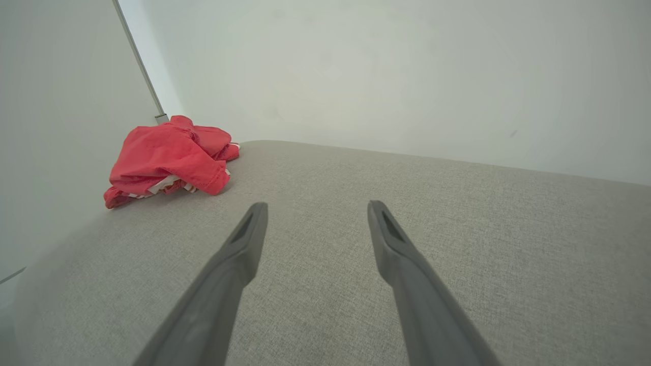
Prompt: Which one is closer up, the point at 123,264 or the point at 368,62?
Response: the point at 123,264

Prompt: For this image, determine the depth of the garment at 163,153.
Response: 0.349 m

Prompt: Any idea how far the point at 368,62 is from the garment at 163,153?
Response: 0.444 m

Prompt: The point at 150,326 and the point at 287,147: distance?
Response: 0.386 m

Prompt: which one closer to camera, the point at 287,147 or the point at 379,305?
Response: the point at 379,305

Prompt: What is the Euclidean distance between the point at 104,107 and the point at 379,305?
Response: 1.163 m

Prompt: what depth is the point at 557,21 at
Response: 0.356 m

